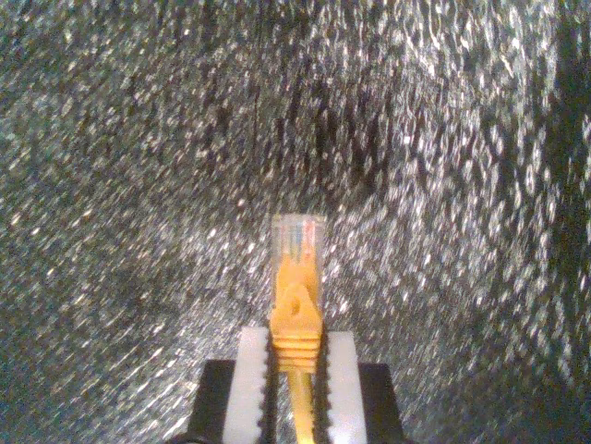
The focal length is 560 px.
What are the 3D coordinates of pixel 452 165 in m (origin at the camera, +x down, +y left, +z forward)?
(-0.026, -0.071, 0.265)

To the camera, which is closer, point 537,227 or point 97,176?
point 97,176

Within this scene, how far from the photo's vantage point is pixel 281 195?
0.263 m

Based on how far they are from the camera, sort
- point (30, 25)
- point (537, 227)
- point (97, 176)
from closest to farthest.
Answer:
1. point (30, 25)
2. point (97, 176)
3. point (537, 227)

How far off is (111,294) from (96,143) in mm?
72

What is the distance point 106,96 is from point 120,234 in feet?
0.204

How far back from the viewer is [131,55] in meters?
0.238

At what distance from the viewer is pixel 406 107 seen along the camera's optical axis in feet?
0.834

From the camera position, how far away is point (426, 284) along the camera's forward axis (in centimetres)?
28.4

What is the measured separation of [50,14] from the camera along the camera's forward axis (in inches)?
9.05

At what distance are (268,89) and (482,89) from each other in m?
0.096

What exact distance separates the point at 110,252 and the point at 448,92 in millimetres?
171

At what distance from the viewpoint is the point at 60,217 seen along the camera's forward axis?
25.6 centimetres

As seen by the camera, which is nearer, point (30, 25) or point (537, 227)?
point (30, 25)

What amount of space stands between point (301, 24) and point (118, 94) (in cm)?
8.3

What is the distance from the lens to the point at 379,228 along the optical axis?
10.74 inches

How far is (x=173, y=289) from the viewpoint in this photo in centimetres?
27.1

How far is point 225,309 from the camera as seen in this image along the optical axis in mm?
277

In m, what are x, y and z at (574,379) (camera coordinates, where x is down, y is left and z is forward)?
(0.087, -0.149, 0.309)

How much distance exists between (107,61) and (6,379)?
16.1 cm

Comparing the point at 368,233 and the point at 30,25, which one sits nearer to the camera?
the point at 30,25

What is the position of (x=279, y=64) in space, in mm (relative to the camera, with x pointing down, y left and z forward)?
(-67, 10, 244)

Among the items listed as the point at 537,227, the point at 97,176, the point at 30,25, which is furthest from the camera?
the point at 537,227
